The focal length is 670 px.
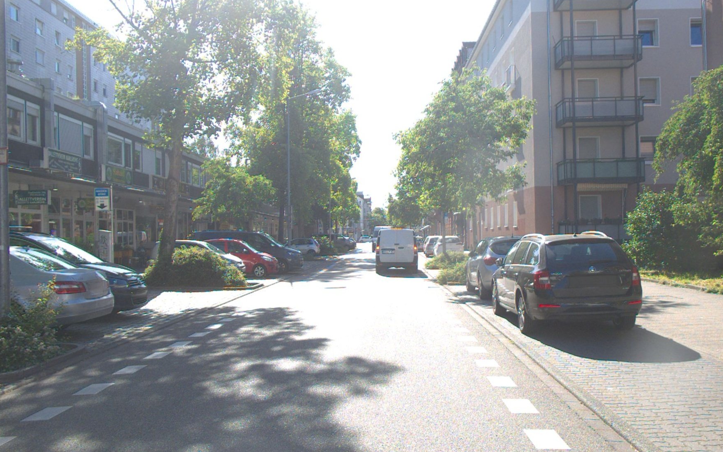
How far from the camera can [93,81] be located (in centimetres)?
7810

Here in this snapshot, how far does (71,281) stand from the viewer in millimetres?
10680

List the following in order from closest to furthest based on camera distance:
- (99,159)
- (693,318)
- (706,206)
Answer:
(693,318)
(706,206)
(99,159)

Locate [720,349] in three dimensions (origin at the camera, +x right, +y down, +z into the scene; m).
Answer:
(4.53, 1.48, 8.26)

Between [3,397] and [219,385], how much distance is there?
2339 mm

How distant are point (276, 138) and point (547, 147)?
752 inches

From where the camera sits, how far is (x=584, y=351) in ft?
28.1

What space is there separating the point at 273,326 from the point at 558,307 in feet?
16.8

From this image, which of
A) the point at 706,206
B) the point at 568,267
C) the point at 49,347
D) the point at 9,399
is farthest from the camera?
the point at 706,206

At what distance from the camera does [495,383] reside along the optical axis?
6.95m

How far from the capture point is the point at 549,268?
375 inches

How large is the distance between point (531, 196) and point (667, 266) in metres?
13.7

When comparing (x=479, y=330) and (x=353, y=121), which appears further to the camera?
(x=353, y=121)

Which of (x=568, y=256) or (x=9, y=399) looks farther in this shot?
(x=568, y=256)

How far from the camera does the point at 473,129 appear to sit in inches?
818

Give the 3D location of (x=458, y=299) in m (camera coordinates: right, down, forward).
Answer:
(2.39, 1.74, 16.40)

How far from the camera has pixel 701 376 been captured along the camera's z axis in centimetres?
682

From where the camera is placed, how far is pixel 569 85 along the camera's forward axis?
33334 mm

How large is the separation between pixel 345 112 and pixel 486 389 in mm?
52241

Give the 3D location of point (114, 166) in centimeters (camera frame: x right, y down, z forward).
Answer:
(-1248, -287, 3405)

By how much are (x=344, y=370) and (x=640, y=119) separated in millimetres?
28231

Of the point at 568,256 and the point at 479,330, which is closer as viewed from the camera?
the point at 568,256

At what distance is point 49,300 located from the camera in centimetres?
1049
